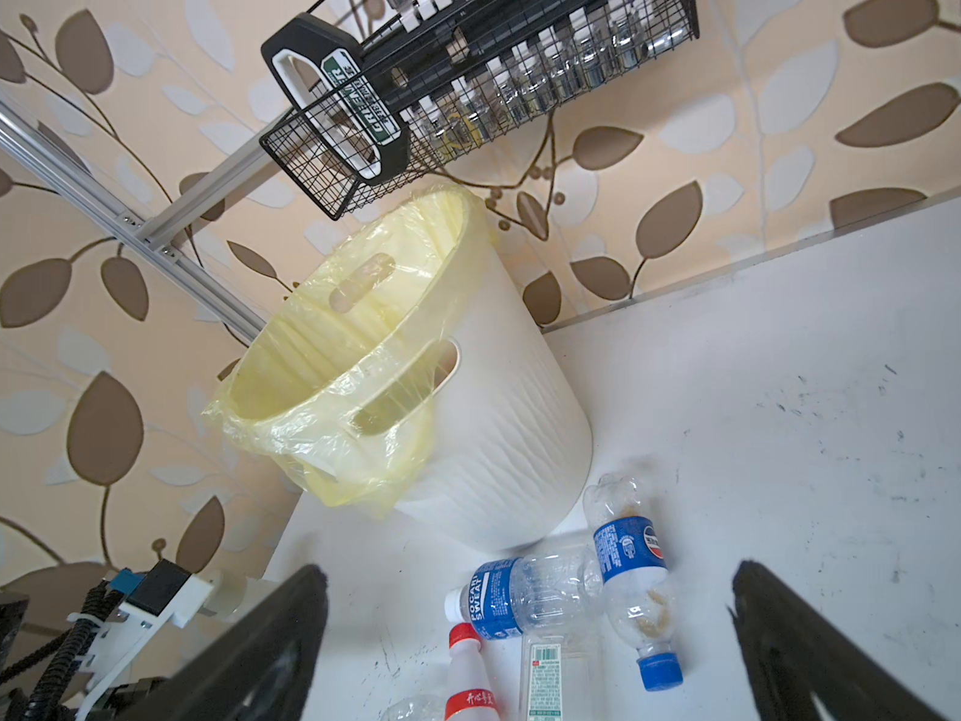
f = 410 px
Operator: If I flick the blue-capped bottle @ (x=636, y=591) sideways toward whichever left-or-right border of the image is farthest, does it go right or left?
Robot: left
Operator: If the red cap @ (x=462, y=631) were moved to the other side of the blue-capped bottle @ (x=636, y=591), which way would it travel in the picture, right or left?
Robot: right
